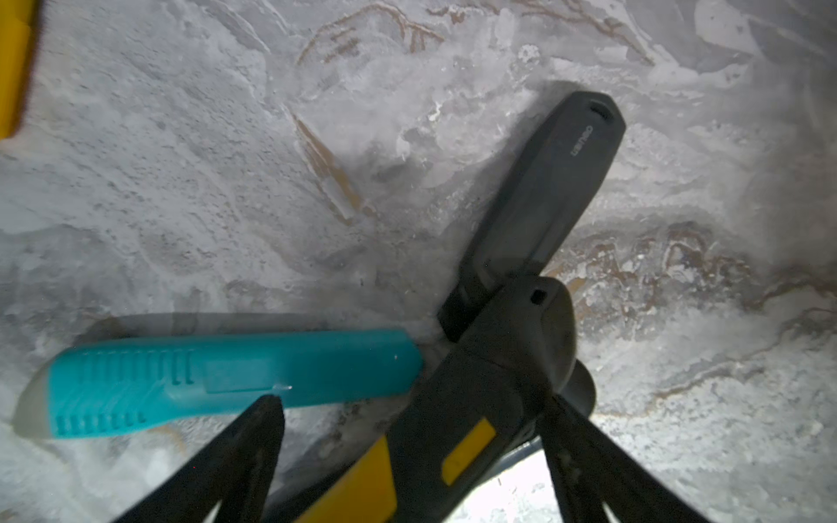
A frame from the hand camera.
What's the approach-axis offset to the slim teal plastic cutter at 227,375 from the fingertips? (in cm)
1.6 cm
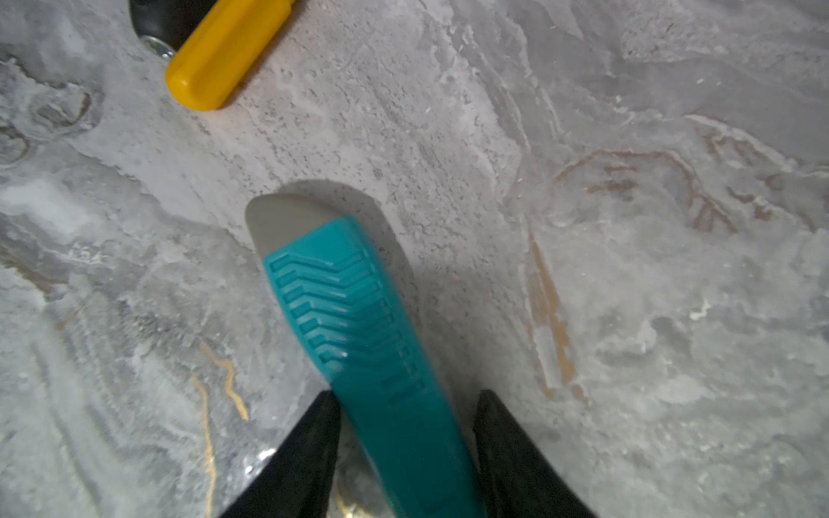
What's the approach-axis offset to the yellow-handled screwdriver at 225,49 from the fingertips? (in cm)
5.0 cm
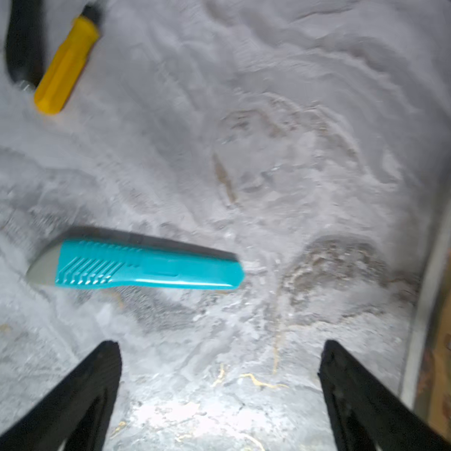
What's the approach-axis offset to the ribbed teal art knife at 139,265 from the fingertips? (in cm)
9.1 cm
